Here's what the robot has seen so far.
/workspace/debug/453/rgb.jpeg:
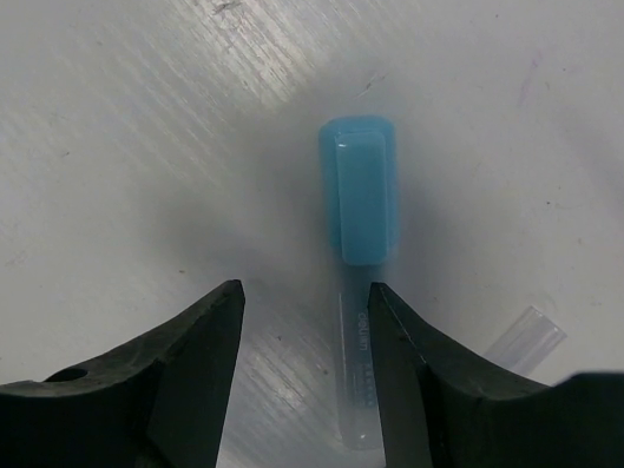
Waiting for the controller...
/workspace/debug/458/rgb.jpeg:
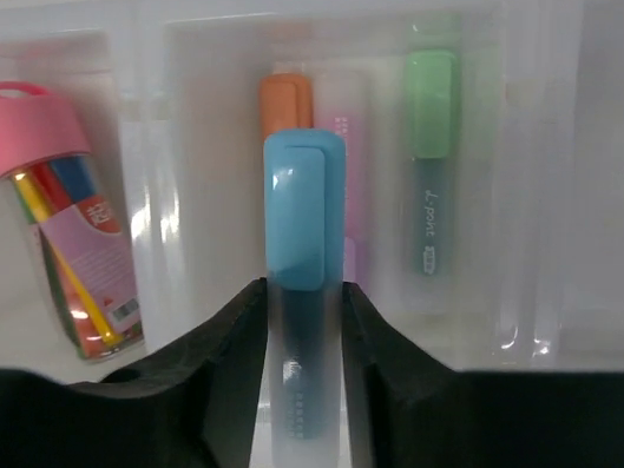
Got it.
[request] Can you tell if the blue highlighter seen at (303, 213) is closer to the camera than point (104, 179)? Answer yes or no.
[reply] Yes
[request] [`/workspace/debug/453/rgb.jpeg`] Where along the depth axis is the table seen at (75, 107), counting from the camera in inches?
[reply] 5.8
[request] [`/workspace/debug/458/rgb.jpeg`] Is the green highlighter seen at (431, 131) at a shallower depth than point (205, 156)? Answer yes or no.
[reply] No
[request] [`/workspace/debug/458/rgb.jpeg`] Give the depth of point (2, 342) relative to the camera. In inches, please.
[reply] 8.8
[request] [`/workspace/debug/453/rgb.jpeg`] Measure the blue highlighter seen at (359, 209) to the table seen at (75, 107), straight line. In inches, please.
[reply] 3.8
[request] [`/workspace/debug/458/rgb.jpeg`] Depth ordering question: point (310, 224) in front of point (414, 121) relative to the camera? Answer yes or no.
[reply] Yes
